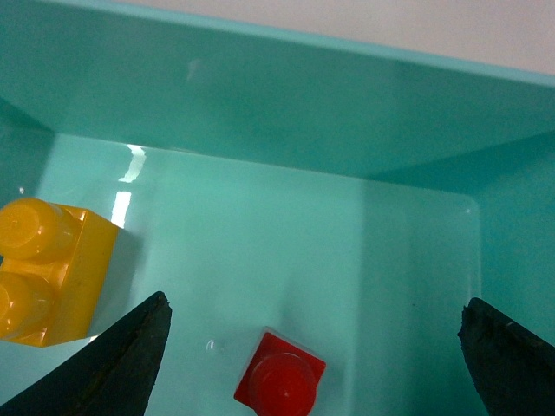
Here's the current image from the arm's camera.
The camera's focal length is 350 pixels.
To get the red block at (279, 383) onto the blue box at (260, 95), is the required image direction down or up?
up
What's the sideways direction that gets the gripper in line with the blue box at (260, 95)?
left
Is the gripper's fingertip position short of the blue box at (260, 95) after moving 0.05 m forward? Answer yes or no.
yes
